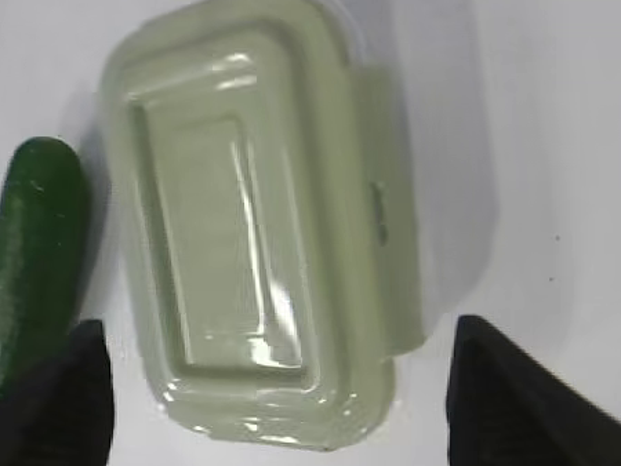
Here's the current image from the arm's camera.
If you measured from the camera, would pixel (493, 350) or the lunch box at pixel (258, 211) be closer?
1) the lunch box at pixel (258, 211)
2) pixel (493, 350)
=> 2) pixel (493, 350)
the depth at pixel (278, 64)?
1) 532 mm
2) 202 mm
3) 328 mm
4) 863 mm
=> 2) 202 mm
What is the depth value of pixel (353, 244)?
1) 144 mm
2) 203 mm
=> 2) 203 mm
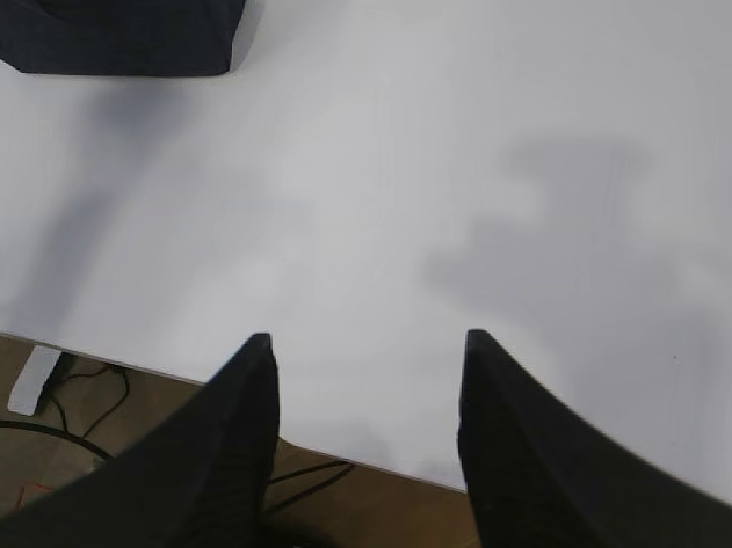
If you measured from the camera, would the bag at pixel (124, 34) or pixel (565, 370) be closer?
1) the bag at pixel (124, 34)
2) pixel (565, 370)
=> 2) pixel (565, 370)
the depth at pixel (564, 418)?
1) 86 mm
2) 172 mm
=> 1) 86 mm
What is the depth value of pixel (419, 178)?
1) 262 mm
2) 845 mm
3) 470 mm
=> 3) 470 mm
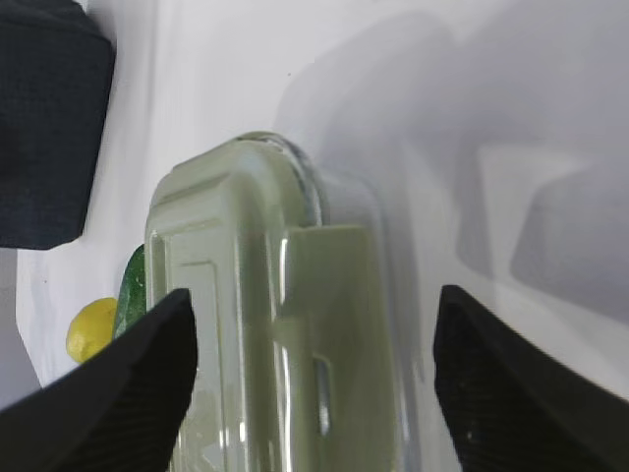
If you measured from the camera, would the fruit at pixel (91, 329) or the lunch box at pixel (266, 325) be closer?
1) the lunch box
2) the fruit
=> 1) the lunch box
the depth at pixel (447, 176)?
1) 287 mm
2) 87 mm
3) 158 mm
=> 3) 158 mm
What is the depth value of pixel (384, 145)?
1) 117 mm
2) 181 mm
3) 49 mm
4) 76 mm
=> 2) 181 mm
